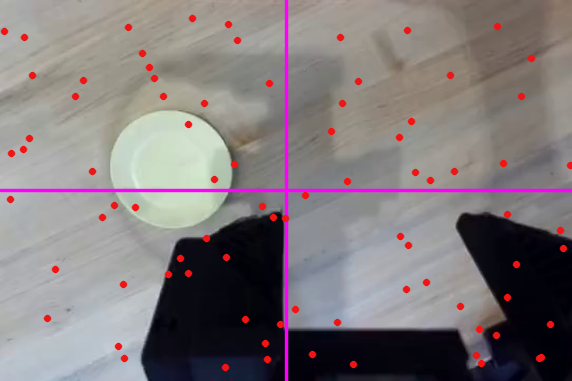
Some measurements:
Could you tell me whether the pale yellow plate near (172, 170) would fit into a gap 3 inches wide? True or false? False
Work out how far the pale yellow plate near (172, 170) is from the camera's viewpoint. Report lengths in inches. 14.9 inches
